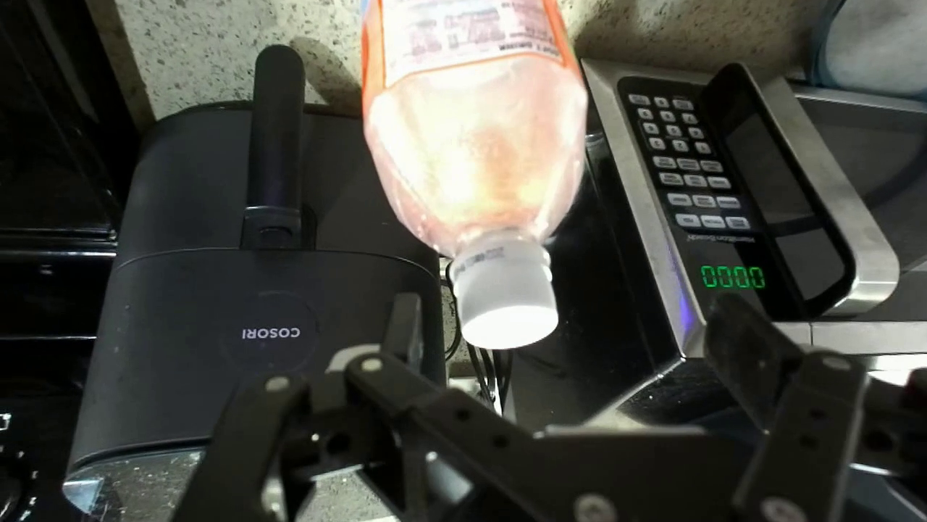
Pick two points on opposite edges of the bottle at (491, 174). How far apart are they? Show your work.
Physical size: about 7.4 cm
Endpoints: (378, 174), (582, 174)
Size in the image = 582 - 378 = 204 px
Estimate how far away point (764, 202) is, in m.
0.371
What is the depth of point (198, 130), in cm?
43.0
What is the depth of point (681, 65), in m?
0.486
